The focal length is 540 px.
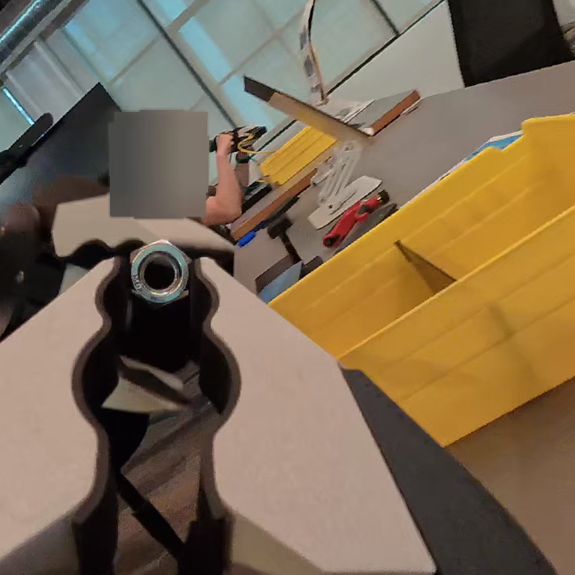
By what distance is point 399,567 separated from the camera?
0.221ft

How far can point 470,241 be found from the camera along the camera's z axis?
558mm

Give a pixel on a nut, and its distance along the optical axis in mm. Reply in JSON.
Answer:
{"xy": [158, 272], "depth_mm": 140}

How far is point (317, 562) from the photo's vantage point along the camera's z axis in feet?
0.214

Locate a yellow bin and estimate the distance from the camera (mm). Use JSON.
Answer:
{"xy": [528, 271], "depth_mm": 362}

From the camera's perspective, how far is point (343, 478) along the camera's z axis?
0.254ft

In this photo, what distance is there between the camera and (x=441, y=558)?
70mm

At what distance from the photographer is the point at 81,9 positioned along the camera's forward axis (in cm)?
474.3
